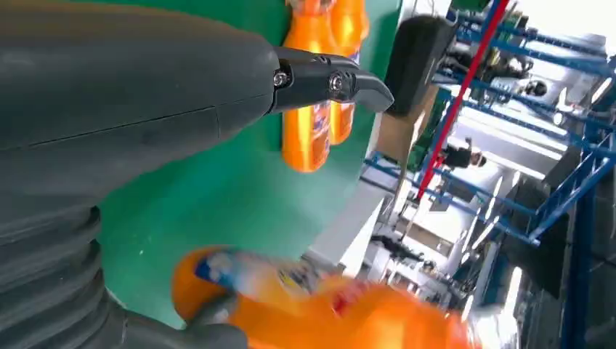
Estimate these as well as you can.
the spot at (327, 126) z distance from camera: 52 centimeters
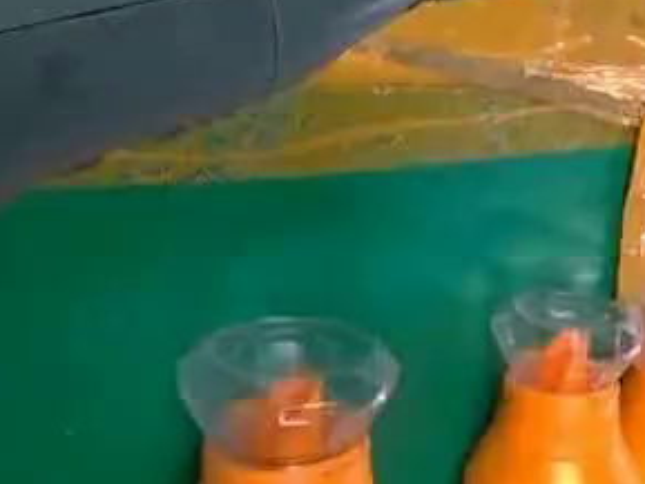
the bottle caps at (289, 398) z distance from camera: 29 centimeters
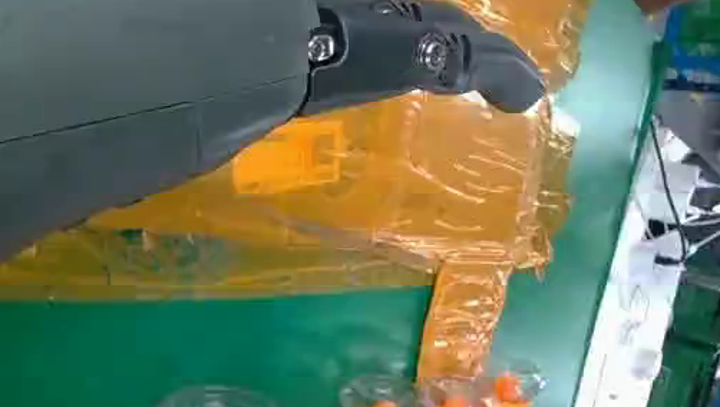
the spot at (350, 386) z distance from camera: 43 centimeters
